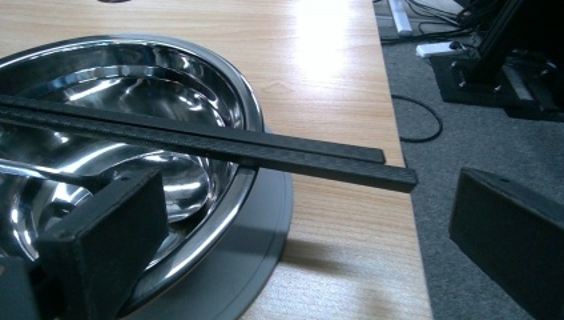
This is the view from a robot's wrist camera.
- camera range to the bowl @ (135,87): 151 mm
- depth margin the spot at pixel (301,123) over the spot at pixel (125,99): 28 mm
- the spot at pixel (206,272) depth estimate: 120 mm
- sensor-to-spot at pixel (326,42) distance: 237 mm
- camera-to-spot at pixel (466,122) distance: 1045 mm
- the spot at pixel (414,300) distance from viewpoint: 119 mm
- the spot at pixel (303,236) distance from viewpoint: 135 mm
